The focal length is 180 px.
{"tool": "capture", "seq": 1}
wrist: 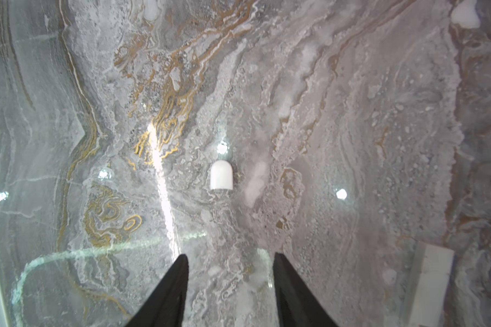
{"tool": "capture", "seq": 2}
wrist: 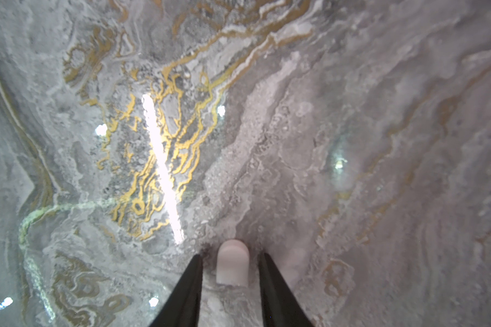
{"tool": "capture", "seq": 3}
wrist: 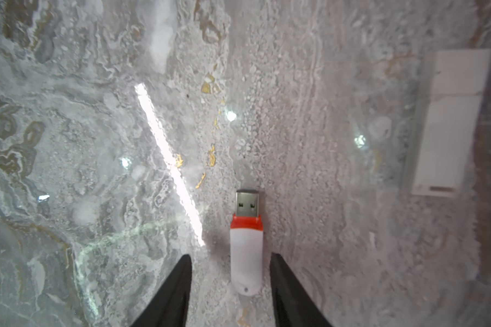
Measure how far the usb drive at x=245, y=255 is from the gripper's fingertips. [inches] approx 0.4 in
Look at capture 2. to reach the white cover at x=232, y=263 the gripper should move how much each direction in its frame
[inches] The white cover at x=232, y=263 is 0.0 in right, 0.2 in up and 0.1 in back.
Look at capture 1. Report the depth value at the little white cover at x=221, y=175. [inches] Depth: 5.1 in.
